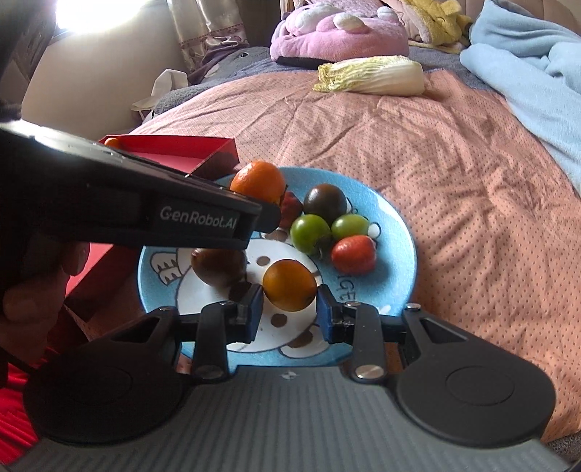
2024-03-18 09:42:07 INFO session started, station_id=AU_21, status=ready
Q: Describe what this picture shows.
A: A black gripper holds a small round orange item over a blue and white plate of fruit- or vegetable-like items, on a bed with a brownish-pink sheet.
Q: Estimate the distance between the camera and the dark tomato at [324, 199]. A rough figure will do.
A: About 0.22 meters from the camera.
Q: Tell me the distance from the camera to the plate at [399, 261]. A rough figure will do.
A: Roughly 0.18 meters.
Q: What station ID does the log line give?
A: The station ID is AU_21.
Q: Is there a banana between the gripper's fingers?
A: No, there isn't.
